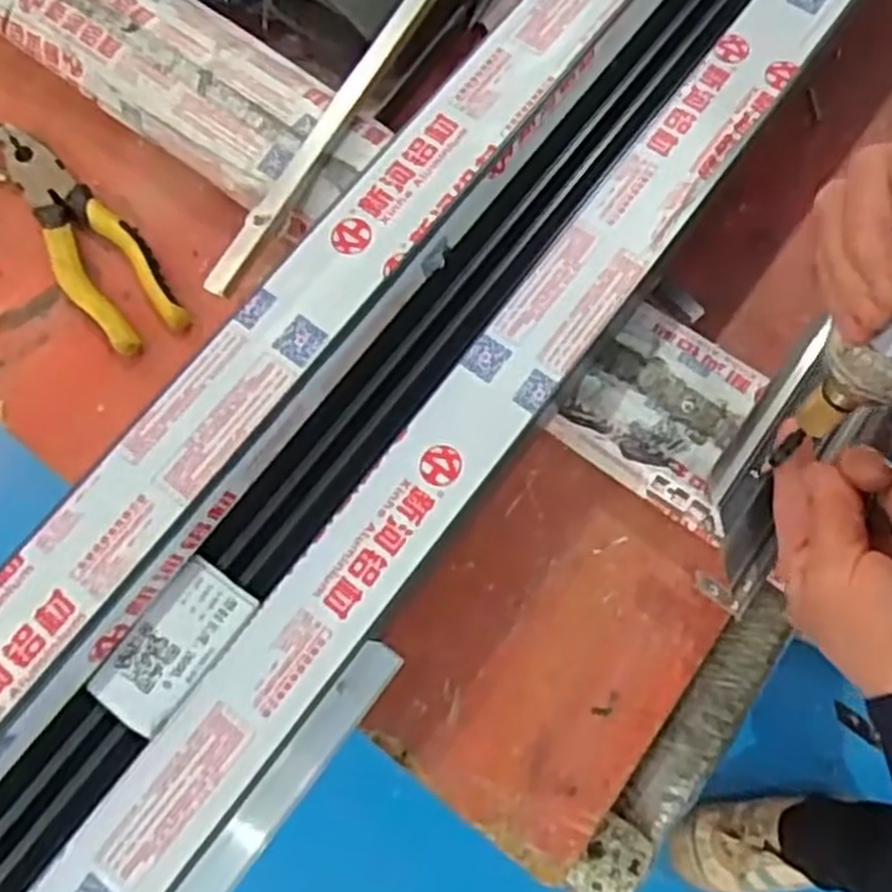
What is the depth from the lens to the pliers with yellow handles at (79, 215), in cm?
57.4
